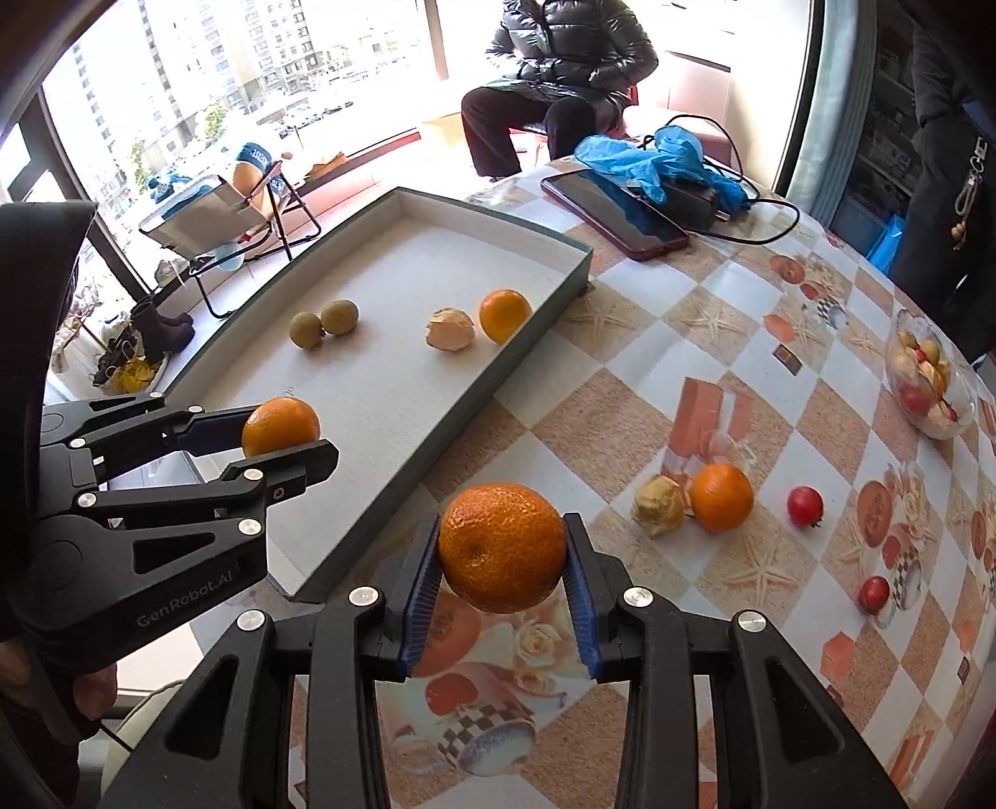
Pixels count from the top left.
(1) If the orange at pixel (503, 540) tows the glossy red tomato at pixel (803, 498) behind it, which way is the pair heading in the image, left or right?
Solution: left
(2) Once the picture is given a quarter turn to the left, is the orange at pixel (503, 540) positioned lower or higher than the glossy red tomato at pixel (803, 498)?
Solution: lower
